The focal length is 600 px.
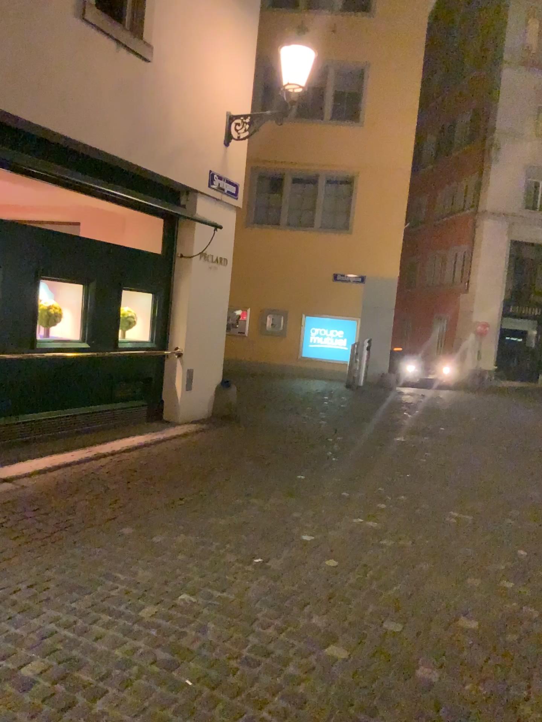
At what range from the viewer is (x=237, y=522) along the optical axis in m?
4.39

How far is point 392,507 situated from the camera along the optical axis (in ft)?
15.9

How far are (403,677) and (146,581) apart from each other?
146 cm

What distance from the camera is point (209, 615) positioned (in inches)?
118

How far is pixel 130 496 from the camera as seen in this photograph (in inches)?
190

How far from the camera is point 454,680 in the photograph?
2.65 meters

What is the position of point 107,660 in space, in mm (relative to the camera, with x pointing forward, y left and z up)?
(2562, 694, -1311)

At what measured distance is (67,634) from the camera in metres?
2.75

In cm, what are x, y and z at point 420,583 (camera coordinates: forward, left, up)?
(356, -89, -137)

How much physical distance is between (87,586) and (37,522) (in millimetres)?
1107

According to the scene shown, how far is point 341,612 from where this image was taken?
3135mm

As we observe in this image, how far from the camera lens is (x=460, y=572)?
378cm

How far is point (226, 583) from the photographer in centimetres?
335

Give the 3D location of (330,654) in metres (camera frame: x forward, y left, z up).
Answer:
(2.74, -0.27, -1.37)
